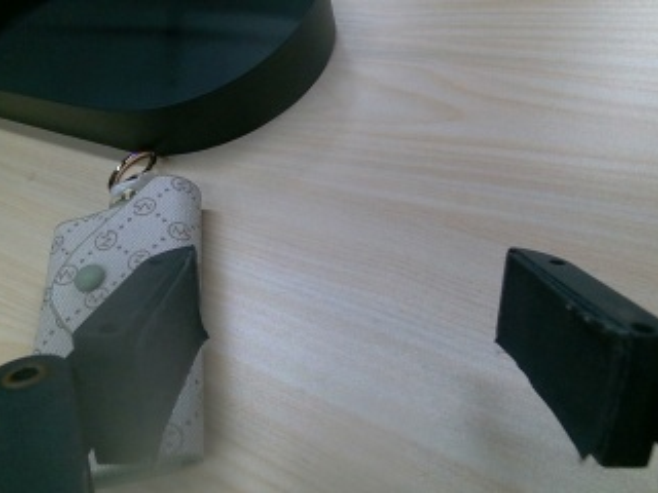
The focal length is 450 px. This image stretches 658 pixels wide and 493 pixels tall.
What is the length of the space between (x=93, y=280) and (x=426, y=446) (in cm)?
12.0

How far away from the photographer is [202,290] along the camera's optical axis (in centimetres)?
17.3

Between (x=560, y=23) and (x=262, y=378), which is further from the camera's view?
(x=560, y=23)

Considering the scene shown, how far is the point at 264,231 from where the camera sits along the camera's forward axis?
0.597ft

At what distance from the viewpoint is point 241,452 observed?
0.138 m

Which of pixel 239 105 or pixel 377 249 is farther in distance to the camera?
pixel 239 105

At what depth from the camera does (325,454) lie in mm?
134

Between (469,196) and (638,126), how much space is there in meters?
0.069

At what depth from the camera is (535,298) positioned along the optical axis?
0.086 metres

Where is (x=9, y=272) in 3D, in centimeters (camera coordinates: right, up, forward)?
(-14.8, -1.2, 19.9)

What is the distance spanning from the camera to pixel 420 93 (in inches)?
8.08

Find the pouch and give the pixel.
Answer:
(116, 286)

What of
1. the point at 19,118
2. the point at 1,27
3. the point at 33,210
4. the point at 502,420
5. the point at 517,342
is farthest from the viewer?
the point at 1,27

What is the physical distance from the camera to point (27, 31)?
32.4 cm

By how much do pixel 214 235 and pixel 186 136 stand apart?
5.5 centimetres

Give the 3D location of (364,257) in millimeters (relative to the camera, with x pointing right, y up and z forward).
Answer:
(13, -4, 166)

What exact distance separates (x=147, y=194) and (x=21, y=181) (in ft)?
0.377

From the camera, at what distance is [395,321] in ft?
0.496
